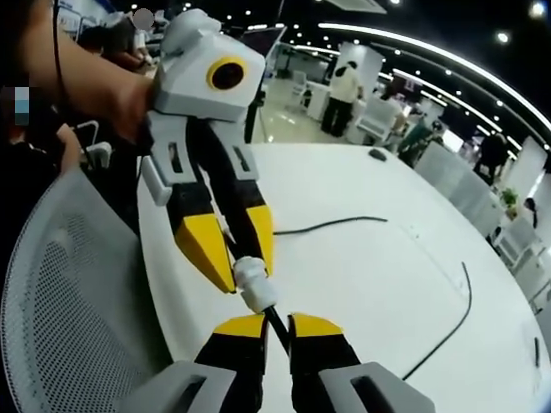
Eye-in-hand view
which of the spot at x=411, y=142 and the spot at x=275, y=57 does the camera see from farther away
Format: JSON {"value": "spot at x=275, y=57"}
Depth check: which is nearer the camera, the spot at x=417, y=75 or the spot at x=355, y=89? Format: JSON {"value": "spot at x=355, y=89"}
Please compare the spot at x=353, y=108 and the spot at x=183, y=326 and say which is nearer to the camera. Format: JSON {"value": "spot at x=183, y=326"}
